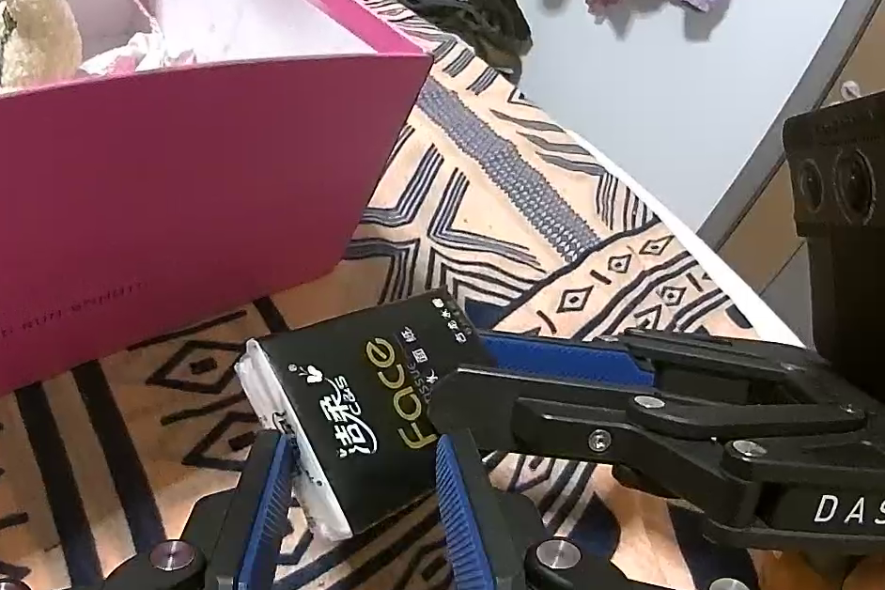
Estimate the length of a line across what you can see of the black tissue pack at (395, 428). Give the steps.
Actual span ≈ 4.4 cm
Endpoints: (338, 316), (428, 491)
Span in the image = √((428 - 338)² + (491 - 316)²) = 197 px
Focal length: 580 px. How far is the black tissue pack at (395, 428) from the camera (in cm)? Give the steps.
Depth = focal length × actual span / span in the image = 580 × 4.4 / 197 = 13.0 cm
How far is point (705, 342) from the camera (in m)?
0.164
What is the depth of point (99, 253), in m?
0.147
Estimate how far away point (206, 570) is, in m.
0.075
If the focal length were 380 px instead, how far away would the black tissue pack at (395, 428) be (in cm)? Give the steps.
Depth = focal length × actual span / span in the image = 380 × 4.4 / 197 = 8.5 cm
